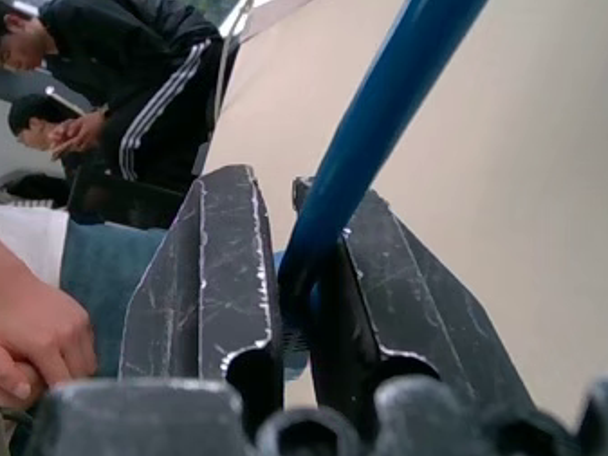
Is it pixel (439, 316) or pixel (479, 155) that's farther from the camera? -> Pixel (479, 155)
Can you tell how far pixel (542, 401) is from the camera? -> 20.4 centimetres
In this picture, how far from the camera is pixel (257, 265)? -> 7.3 centimetres
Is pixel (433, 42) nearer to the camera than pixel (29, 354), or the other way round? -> Pixel (433, 42)
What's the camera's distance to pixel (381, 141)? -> 6.8 centimetres
